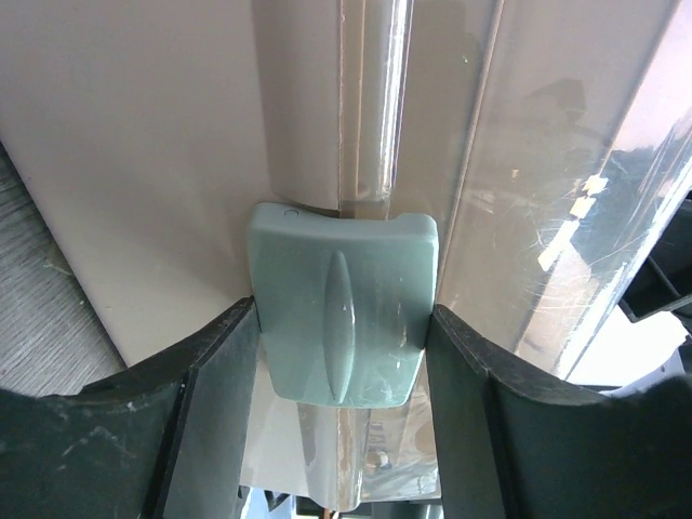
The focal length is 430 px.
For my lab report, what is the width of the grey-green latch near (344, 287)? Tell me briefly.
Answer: Around 5.3 centimetres across.
